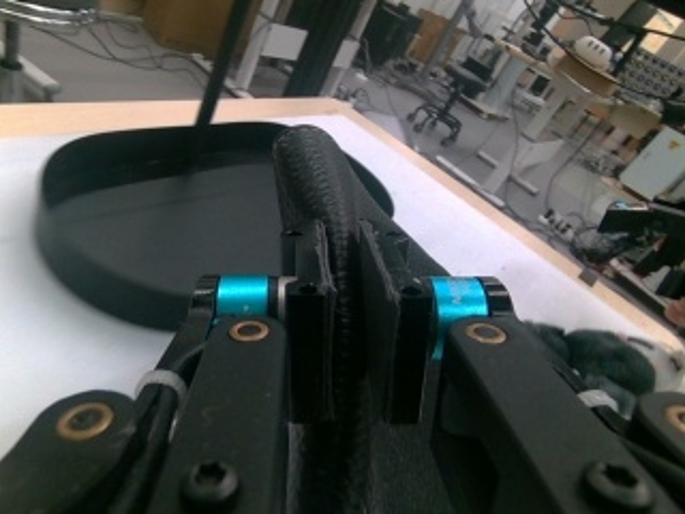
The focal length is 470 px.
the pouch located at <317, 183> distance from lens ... 13cm.
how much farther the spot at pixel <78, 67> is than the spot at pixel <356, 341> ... 163cm.
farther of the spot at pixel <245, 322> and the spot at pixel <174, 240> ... The spot at pixel <174, 240>.
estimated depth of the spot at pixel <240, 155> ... 41cm.
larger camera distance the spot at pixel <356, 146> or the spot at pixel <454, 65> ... The spot at pixel <454, 65>.
